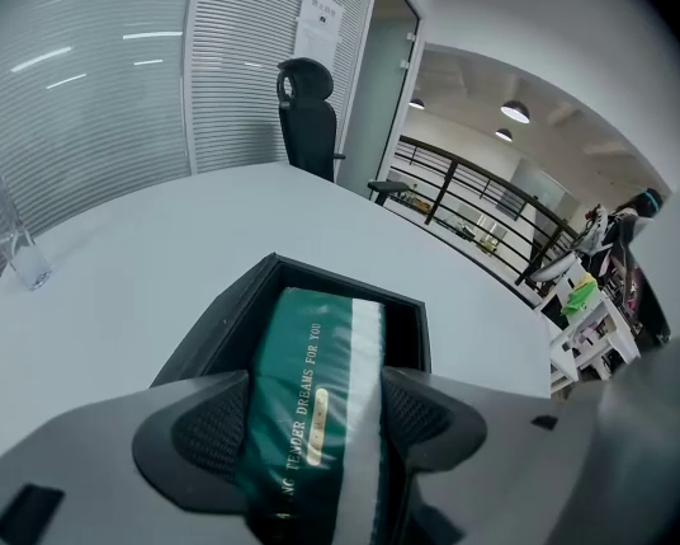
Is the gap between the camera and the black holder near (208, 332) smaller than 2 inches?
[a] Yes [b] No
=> [b]
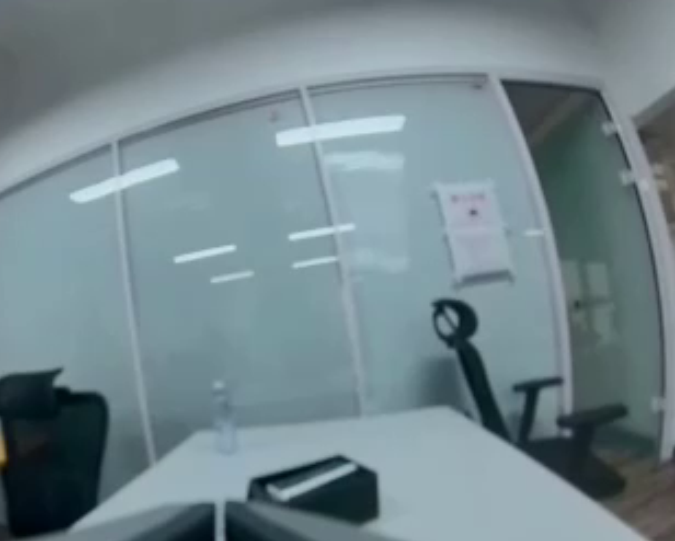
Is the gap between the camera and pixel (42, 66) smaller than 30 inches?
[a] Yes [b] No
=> [b]
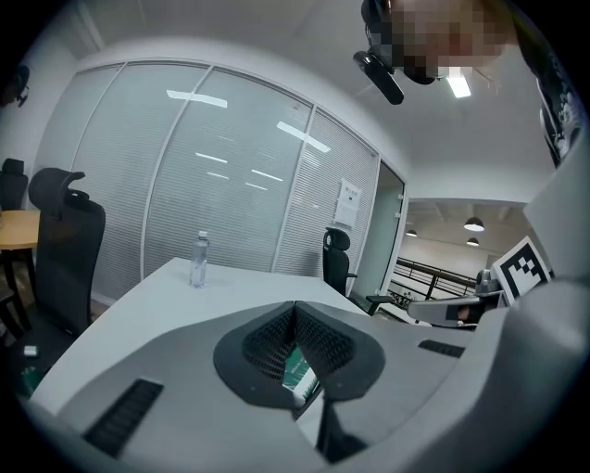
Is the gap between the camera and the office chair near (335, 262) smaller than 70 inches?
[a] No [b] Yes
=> [b]
